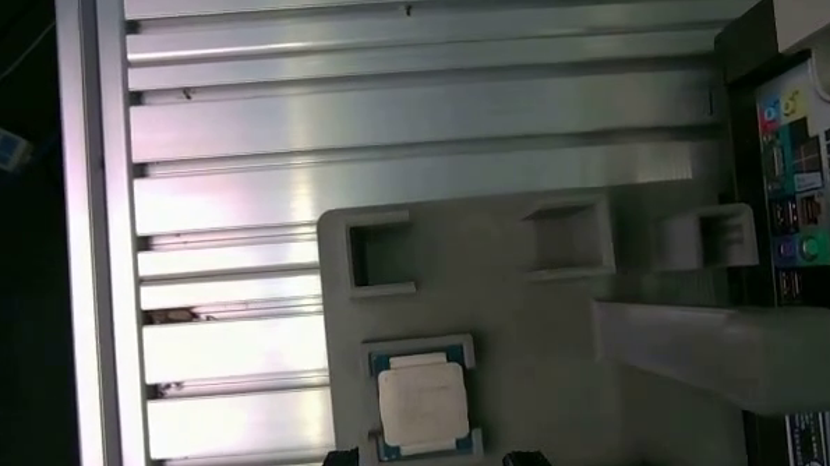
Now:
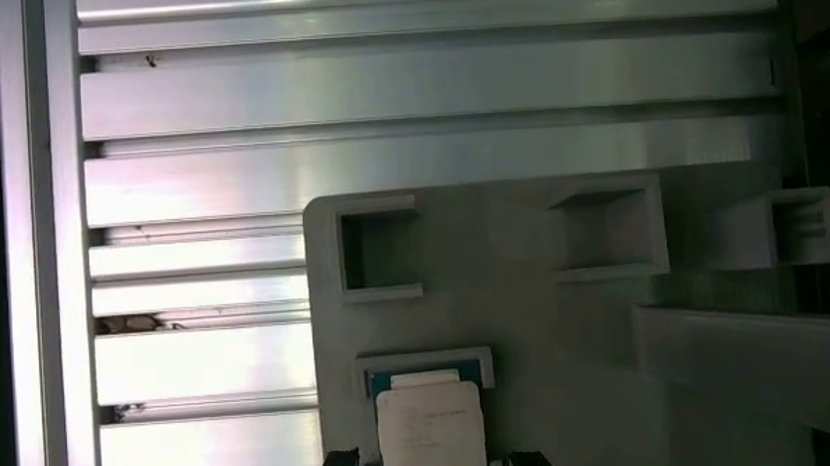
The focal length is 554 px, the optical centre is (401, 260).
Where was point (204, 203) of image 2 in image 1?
[233, 215]
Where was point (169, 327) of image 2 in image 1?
[203, 318]
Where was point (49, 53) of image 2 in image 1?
[103, 90]
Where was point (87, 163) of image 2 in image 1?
[135, 182]
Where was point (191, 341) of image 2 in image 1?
[222, 330]
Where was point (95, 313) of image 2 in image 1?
[143, 307]
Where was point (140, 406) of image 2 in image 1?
[179, 385]
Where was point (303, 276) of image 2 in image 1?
[317, 276]
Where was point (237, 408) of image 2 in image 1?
[262, 386]
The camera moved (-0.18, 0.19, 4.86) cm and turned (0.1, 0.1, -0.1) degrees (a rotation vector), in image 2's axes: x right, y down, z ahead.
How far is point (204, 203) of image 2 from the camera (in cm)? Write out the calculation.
Same point in image 1: (233, 215)
Lens distortion: small
With the camera's turn undone = (233, 215) rotated by (-0.1, -0.1, 0.1) degrees = (232, 216)
Disparity in x = 232 − 204 = 28 px
Pixels from centre = 232 − 401 = -169 px
Depth = (focal length × move right − pixels from centre × move ahead) / disparity = (554 × (-0.18) − (-169) × 4.86) / 28 = (-99.72 − (-821.34)) / 28 = 721.62 / 28 = 25.8 cm
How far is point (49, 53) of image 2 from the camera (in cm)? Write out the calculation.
Same point in image 1: (103, 90)
Lens distortion: small
With the camera's turn undone = (103, 90) rotated by (-0.1, -0.1, 0.1) degrees = (102, 90)
Disparity in x = 102 − 49 = 53 px
Pixels from centre = 102 − 401 = -299 px
Depth = (focal length × move right − pixels from centre × move ahead) / disparity = (554 × (-0.18) − (-299) × 4.86) / 53 = (-99.72 − (-1453.14)) / 53 = 1353.42 / 53 = 25.5 cm
